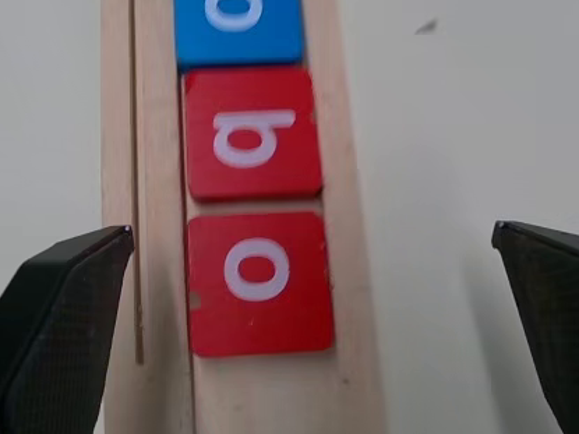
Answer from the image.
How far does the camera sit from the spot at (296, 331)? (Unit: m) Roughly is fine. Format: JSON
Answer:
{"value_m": 0.12}
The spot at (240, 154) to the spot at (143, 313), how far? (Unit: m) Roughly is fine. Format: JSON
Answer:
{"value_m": 0.04}
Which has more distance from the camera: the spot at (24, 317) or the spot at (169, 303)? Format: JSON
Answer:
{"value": "spot at (169, 303)"}
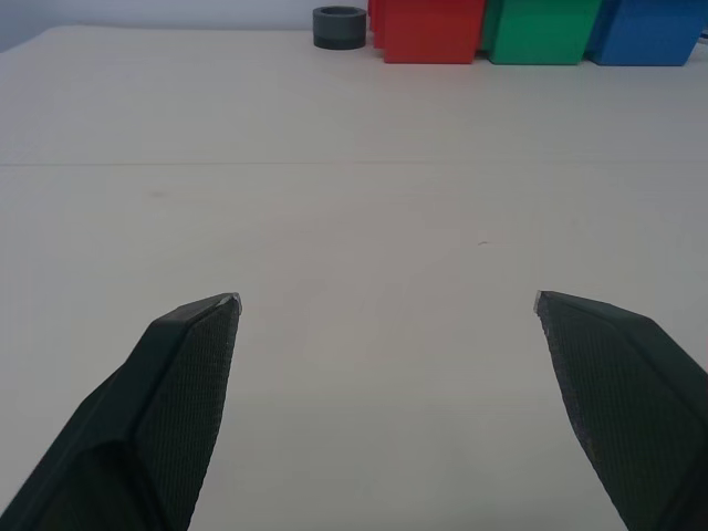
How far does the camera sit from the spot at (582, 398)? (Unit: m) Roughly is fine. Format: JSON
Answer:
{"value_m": 0.08}
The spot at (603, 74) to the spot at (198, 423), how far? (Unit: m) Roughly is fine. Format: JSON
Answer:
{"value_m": 0.61}
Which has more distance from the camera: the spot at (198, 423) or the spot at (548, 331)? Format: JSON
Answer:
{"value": "spot at (548, 331)"}
